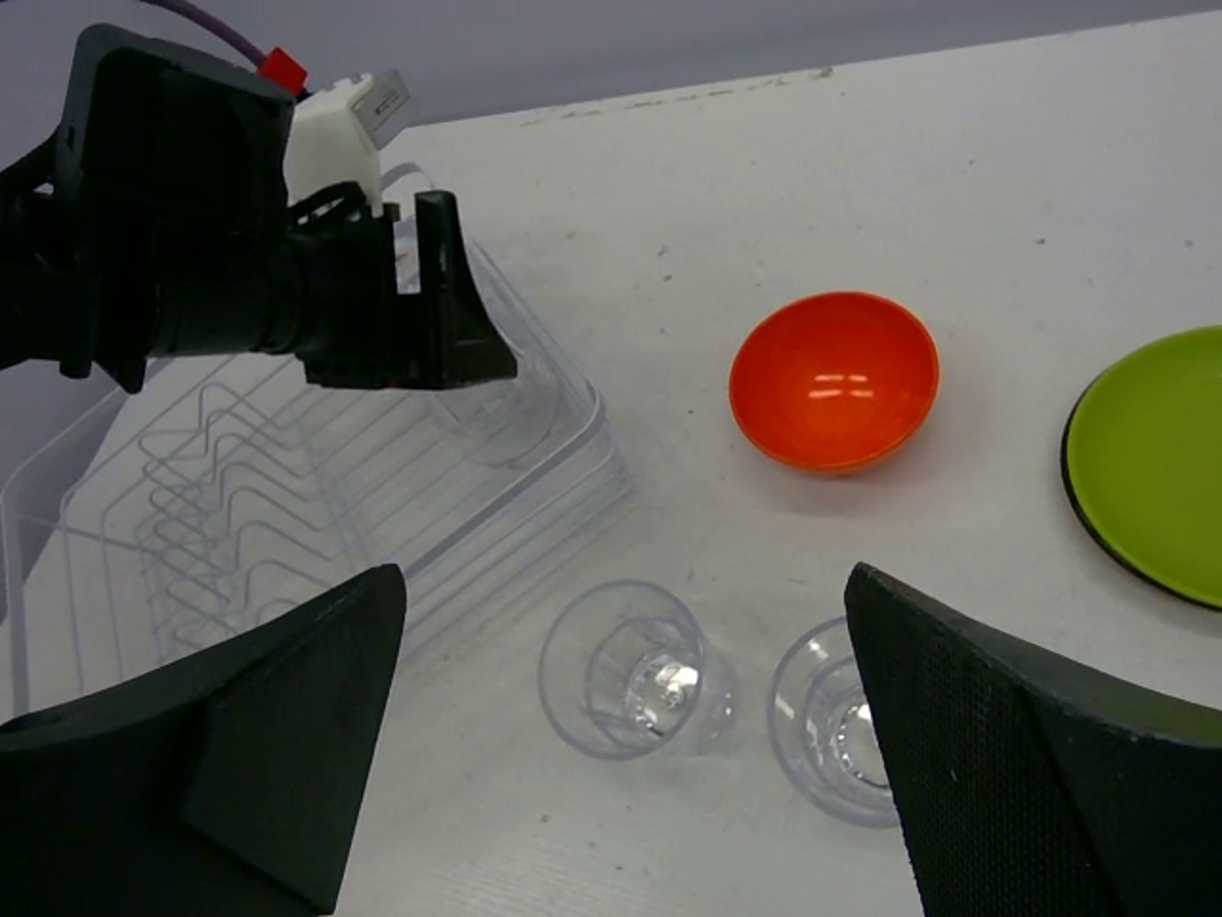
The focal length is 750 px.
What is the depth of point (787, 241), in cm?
53.2
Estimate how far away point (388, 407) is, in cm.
60.8
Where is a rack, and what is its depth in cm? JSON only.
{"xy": [249, 497], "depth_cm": 62.2}
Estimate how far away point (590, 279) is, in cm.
58.6
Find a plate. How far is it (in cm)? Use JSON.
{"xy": [1156, 459], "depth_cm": 37.2}
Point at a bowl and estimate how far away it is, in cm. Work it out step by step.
Position in the image: (837, 379)
Opposite edges: (730, 382), (938, 382)
Span in pixels = 938 − 730 = 208 px
Real span ≈ 11.1 cm
Distance = focal length × real span ÷ span in pixels = 750 × 11.1 ÷ 208 = 40.0 cm
